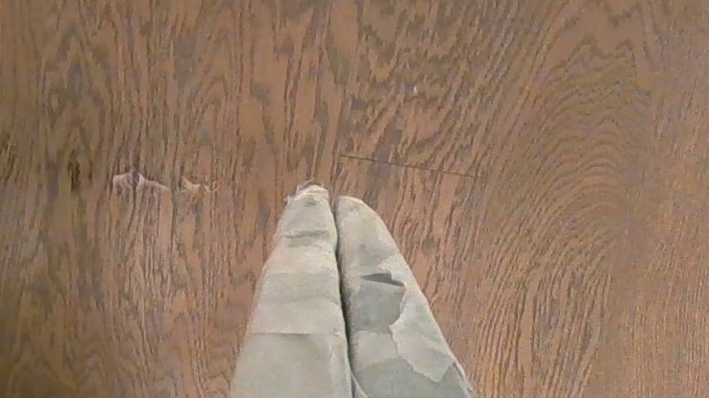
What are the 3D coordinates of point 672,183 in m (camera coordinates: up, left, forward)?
(0.012, -0.289, 0.611)

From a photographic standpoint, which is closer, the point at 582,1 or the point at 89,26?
the point at 89,26

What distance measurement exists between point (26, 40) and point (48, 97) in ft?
0.168

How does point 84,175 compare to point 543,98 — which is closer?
point 84,175

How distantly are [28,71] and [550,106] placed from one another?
1.517 feet

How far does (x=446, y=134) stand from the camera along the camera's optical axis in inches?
22.59

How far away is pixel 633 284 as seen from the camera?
61.2 centimetres

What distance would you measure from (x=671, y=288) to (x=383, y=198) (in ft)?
0.943

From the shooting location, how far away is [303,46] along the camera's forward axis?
1.802 feet

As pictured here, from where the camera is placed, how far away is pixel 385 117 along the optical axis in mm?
564

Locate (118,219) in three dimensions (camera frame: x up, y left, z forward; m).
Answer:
(-0.018, 0.211, 0.531)

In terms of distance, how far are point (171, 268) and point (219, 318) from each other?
0.210 feet

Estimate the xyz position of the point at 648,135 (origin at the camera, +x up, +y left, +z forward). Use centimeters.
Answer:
(5.6, -26.3, 60.4)

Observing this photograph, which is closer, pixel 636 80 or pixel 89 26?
pixel 89 26

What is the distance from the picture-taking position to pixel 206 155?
1.774 ft

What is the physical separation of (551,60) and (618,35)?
0.207 feet

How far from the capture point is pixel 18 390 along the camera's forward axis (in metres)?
0.523

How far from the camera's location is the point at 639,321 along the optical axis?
0.615 metres

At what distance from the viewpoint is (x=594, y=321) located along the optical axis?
0.607m

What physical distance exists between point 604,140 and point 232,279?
359mm

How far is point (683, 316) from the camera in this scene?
0.621m
